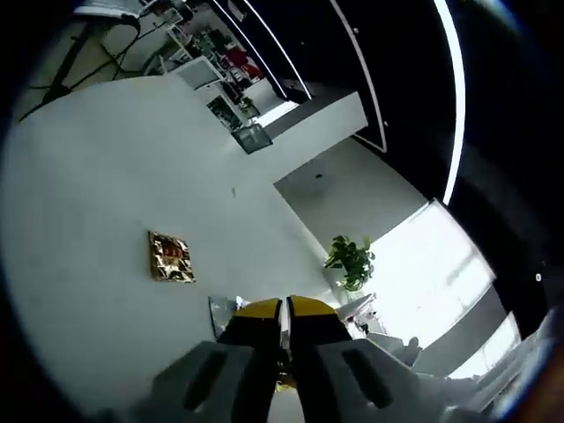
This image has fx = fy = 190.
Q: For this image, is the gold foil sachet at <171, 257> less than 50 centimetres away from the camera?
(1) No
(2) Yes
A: 2
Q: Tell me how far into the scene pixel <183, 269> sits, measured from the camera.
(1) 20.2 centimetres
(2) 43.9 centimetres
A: 1
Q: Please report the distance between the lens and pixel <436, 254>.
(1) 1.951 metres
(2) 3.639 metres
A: 1
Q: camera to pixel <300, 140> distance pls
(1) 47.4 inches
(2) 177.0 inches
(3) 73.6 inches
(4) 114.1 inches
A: 4
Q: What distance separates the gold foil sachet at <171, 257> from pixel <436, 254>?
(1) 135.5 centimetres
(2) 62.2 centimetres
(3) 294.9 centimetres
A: 3
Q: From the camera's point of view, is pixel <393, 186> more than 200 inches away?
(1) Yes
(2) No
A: 2
